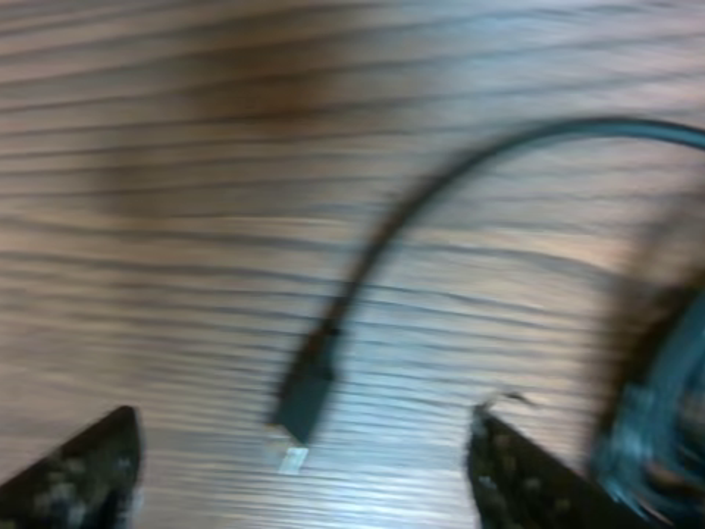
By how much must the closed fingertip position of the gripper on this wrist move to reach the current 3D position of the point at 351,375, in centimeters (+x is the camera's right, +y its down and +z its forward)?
(0.9, -0.1, 4.7)

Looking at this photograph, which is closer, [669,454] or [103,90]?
[103,90]

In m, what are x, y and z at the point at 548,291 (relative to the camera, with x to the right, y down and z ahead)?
(0.051, 0.007, 0.131)

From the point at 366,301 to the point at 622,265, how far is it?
66 millimetres

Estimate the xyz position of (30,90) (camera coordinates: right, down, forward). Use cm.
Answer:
(-7.8, -4.2, 10.9)

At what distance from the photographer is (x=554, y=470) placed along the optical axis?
72 mm

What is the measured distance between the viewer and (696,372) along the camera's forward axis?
0.14 meters

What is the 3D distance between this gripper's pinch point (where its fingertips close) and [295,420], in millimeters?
57

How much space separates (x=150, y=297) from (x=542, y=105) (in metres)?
0.11

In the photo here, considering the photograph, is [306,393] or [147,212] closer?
[147,212]

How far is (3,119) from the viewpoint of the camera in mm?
111

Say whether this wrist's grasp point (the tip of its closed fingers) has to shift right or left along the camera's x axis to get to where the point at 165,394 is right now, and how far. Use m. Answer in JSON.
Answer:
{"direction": "left", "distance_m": 0.049}

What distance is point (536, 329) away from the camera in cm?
13.6

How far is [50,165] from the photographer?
11.6 centimetres

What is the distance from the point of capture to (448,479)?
159mm

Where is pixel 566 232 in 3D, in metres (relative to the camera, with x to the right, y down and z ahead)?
(0.053, -0.008, 0.124)

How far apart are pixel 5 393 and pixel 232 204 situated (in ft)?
0.34

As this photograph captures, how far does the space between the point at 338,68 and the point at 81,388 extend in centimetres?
12.4

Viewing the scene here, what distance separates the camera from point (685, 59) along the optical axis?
0.11m

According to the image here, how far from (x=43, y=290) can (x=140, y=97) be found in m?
0.07

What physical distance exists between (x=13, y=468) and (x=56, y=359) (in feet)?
0.18

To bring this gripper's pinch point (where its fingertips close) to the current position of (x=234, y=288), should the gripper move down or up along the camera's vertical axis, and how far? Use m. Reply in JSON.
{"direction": "up", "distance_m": 0.027}

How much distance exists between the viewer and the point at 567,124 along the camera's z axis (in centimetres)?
11.4

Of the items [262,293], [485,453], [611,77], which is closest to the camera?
[485,453]

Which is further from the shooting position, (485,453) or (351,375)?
(351,375)

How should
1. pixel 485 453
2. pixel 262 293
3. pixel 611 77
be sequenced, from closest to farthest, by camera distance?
pixel 485 453 < pixel 611 77 < pixel 262 293

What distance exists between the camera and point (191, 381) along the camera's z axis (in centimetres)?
14.3
